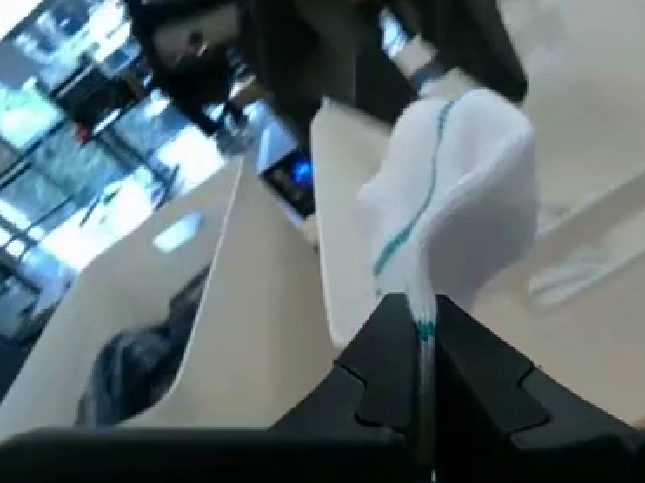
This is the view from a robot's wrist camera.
sensor-to-spot at pixel 261,353 distance: 50.5cm
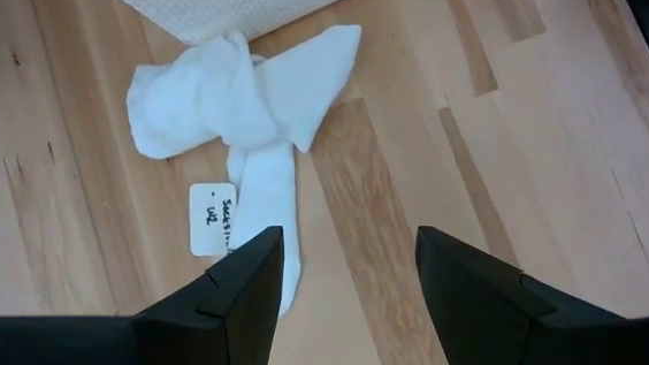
sensor-to-spot at pixel 407,296 distance: 23.9cm
